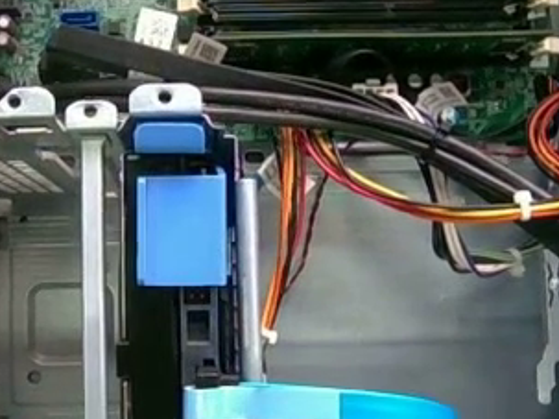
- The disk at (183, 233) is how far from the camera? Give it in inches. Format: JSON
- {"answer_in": 7}
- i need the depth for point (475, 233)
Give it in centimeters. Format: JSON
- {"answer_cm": 34}
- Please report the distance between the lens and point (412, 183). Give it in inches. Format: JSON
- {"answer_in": 13}
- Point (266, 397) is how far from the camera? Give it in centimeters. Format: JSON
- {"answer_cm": 16}
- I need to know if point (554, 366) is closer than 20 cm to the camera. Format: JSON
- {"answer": false}
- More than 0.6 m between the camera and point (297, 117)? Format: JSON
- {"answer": false}
